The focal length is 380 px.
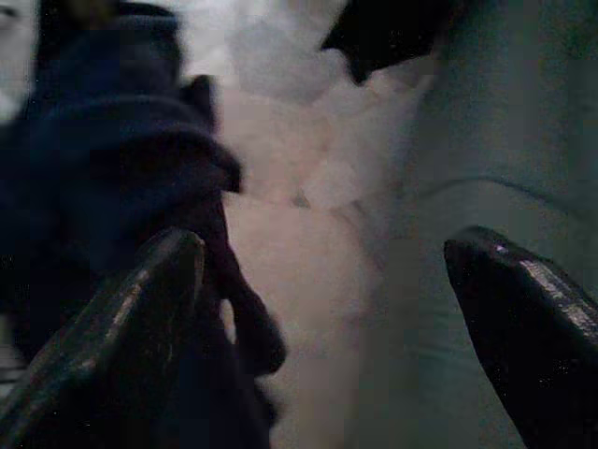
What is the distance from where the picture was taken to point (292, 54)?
101.0cm

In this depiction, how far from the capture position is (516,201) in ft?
1.60

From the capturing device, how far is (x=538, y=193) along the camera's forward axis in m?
0.50

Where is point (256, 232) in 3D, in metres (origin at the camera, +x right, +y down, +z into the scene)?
(-0.093, 0.028, 0.835)

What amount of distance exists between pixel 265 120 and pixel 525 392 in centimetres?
91.2

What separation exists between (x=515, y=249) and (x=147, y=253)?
0.08m

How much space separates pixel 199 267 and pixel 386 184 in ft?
2.82

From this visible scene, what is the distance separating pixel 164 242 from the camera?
86 mm

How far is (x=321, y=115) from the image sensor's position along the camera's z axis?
3.166 ft

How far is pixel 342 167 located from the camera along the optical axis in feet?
3.03

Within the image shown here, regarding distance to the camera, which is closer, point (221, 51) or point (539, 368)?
point (539, 368)

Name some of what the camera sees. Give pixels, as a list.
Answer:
- navy cloth (104, 159)

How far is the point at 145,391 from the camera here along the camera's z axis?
0.07 meters

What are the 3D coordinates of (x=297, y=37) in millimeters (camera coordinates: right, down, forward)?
(-2, -500, 1032)

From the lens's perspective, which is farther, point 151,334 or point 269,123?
point 269,123

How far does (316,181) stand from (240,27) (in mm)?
476

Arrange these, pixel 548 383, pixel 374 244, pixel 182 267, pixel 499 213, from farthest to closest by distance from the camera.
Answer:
1. pixel 374 244
2. pixel 499 213
3. pixel 182 267
4. pixel 548 383

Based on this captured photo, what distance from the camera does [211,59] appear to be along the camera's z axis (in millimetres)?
946
